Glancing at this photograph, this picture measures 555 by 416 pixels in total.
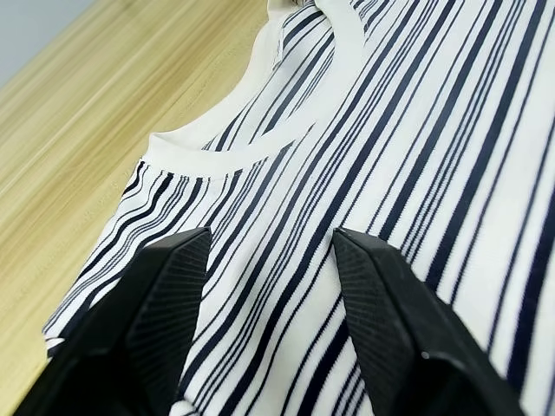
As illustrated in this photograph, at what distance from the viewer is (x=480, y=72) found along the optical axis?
11.5 centimetres

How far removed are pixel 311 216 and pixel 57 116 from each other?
0.316 m

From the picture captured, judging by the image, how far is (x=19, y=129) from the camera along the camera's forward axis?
0.972 ft

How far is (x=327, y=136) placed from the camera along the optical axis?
13.3 cm

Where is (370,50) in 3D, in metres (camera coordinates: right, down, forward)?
(0.051, -0.097, 0.148)

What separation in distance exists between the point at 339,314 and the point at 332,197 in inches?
1.93

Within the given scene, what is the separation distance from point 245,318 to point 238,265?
2.5 cm

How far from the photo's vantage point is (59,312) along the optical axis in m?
0.157

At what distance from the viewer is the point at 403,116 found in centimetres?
11.9

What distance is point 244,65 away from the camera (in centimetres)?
20.0

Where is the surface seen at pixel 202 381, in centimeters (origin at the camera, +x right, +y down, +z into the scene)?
(-3.1, 6.3, 10.5)

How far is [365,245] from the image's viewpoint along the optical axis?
72 millimetres

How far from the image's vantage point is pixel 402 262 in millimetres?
65

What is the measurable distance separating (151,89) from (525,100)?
26.3cm

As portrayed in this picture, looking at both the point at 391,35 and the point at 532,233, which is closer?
the point at 532,233

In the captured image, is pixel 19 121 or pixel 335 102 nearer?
pixel 335 102

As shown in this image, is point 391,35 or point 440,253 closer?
point 440,253

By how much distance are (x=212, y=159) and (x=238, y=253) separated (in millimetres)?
72

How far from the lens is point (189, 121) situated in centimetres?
19.5

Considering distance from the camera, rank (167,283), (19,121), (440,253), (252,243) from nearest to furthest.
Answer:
(167,283)
(440,253)
(252,243)
(19,121)

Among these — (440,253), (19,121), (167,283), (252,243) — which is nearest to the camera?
(167,283)

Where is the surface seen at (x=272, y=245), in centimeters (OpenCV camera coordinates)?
(-0.3, 1.0, 11.8)

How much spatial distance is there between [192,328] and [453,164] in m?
0.110
